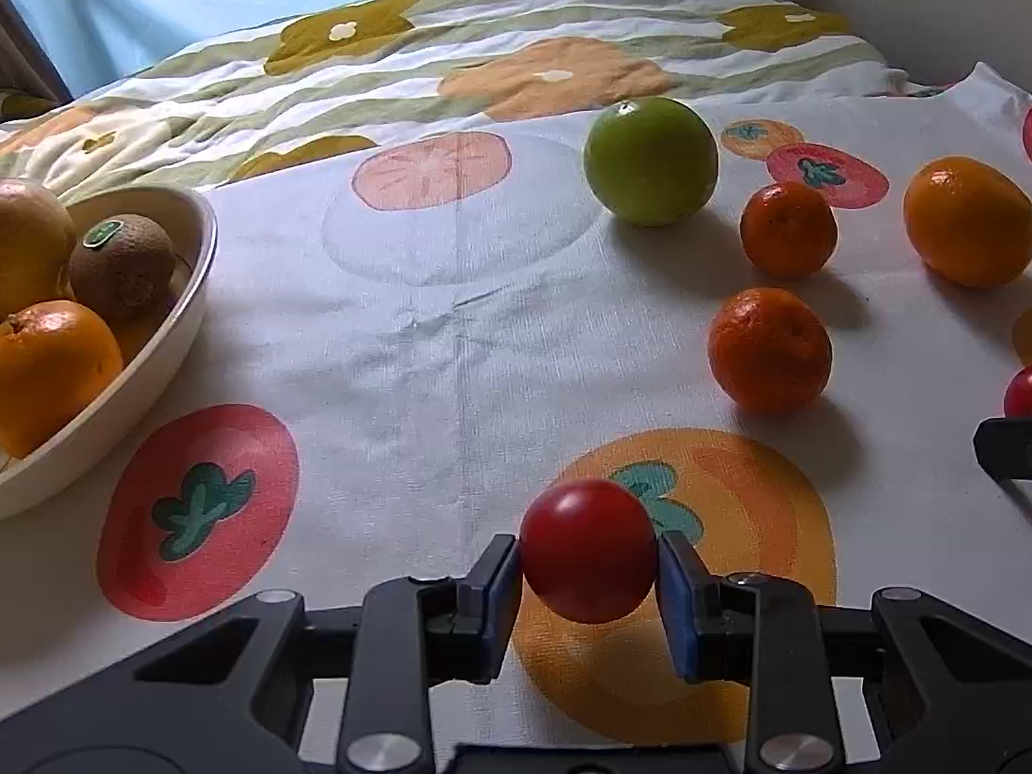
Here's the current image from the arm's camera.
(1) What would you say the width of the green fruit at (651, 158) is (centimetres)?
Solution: 5 centimetres wide.
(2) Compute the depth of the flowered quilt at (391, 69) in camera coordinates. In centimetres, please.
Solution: Approximately 89 centimetres.
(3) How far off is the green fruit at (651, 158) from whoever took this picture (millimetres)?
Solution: About 259 millimetres from the camera.
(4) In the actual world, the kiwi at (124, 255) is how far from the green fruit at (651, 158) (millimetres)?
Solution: I'd say 214 millimetres.
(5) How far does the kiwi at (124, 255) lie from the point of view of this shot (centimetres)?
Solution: Maybe 23 centimetres.
